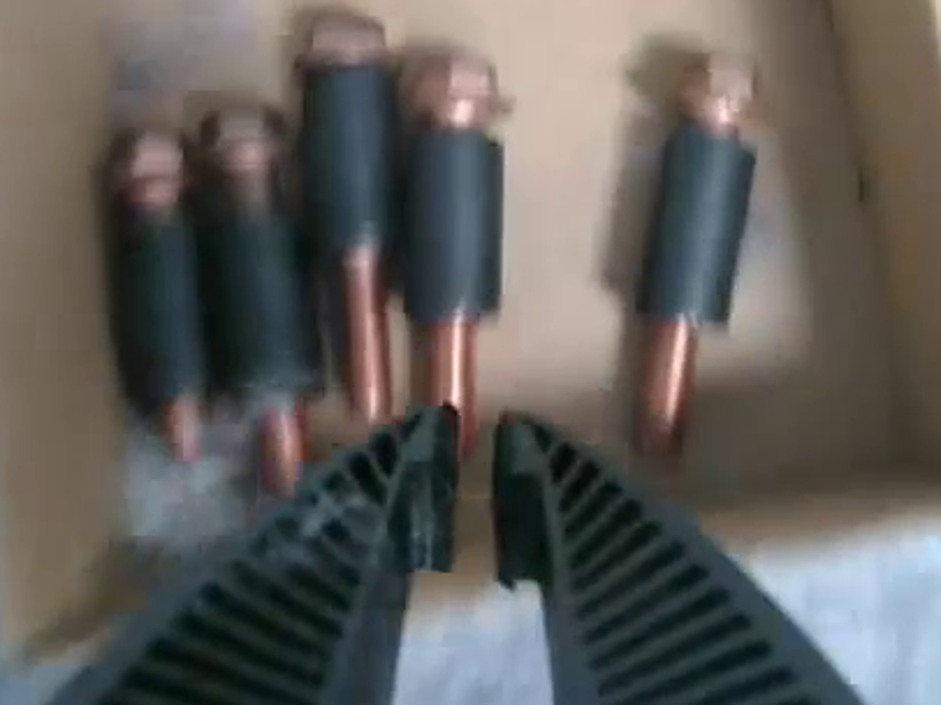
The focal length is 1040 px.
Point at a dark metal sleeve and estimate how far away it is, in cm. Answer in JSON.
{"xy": [698, 214], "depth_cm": 18.8}
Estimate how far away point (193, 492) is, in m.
0.193
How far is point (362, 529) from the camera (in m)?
0.104
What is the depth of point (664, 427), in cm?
19.1
